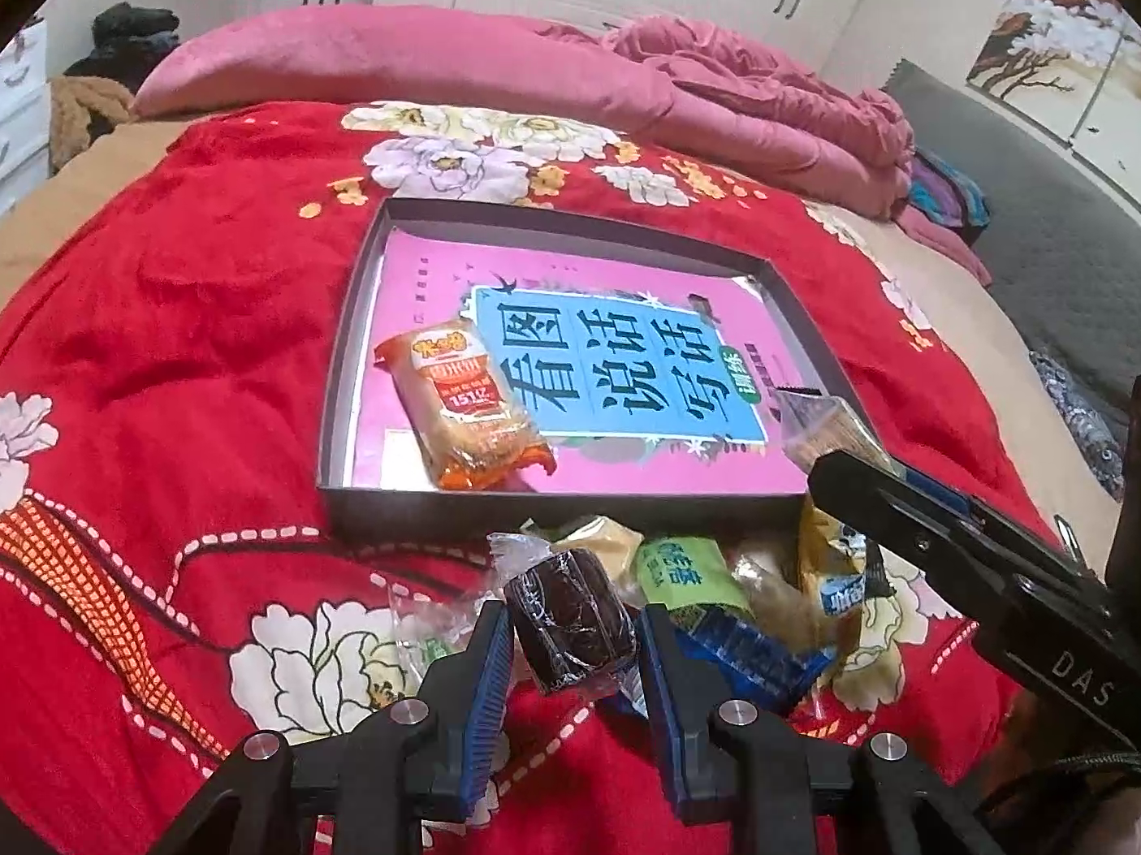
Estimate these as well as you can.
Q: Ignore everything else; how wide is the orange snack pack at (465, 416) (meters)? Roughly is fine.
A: approximately 0.04 m
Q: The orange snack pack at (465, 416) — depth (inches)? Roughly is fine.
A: approximately 8 in
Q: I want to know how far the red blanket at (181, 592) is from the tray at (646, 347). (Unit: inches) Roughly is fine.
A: approximately 11 in
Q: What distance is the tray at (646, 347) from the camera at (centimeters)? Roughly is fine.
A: approximately 30 cm
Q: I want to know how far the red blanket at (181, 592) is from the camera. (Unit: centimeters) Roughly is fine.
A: approximately 14 cm
